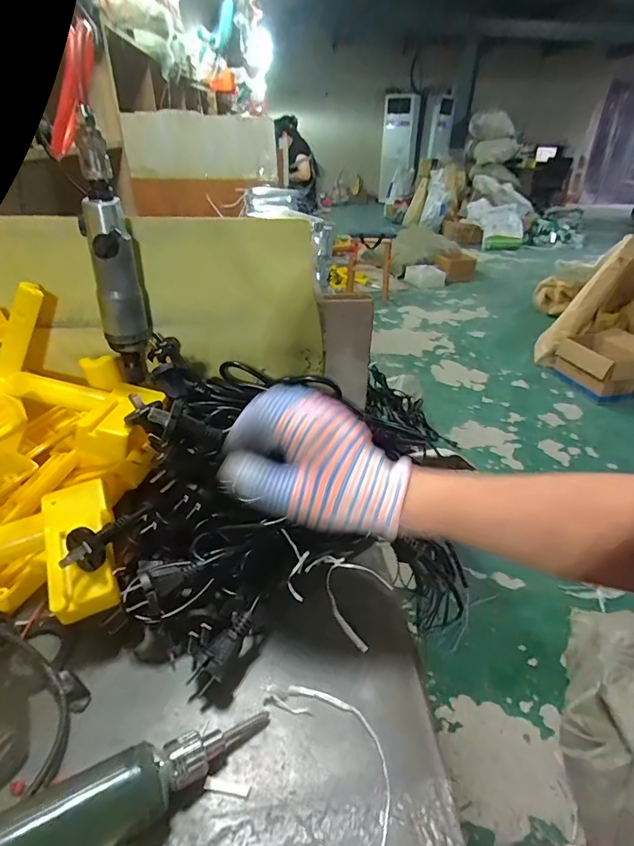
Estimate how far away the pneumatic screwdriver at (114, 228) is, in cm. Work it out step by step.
Edge pixels: (80, 111), (142, 385)
Physical size parallel to the image plane ≈ 26.6 cm
Apparent size = √((142 − 80)² + (385 − 111)²) = 281 px
Focal length ≈ 450 px
Distance from the camera = focal length × physical size ÷ apparent size = 450 × 26.6 ÷ 281 = 42.6 cm
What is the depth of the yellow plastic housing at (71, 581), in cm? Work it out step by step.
Edge pixels: (72, 485), (85, 618)
Physical size parallel to the image plane ≈ 10.4 cm
Apparent size = √((85 − 72)² + (618 − 485)²) = 134 px
Distance from the camera = focal length × physical size ÷ apparent size = 450 × 10.4 ÷ 134 = 34.9 cm
